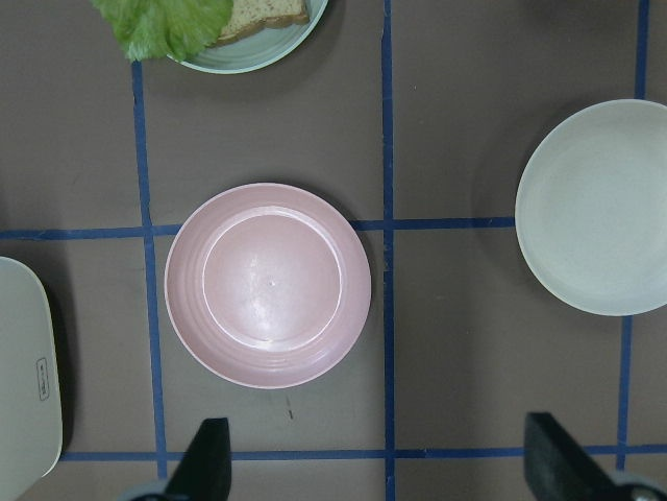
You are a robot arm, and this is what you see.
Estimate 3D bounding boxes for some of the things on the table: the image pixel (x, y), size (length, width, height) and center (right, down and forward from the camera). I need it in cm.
- pink plate: [267, 285], [19.7, 19.5, 2.0], [-6.2, 3.6, 48.3] cm

